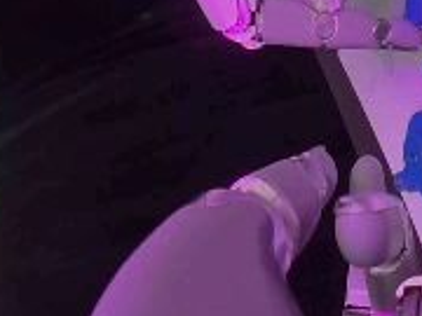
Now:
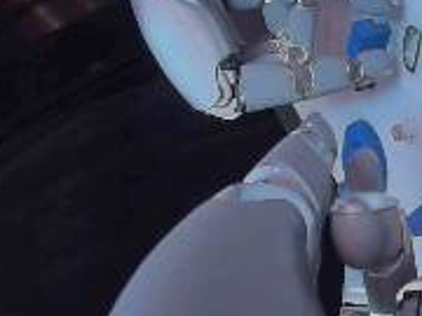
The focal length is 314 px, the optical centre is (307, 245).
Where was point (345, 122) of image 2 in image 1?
[411, 109]
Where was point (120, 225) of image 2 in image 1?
[159, 178]
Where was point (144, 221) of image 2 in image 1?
[183, 176]
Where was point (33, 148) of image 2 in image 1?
[77, 91]
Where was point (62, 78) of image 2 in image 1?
[111, 24]
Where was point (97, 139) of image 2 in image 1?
[142, 88]
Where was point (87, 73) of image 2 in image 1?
[137, 22]
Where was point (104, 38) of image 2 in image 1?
out of view
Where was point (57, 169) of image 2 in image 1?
[100, 114]
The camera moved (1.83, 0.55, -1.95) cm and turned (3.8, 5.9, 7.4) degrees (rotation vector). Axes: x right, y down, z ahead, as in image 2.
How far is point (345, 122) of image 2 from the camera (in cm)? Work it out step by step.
Same point in image 1: (411, 109)
Lens distortion: too large to triangulate
Depth ≈ 30.3 cm
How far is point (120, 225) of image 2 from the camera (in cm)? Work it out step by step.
Same point in image 1: (159, 178)
Lens distortion: too large to triangulate
Depth ≈ 74.5 cm
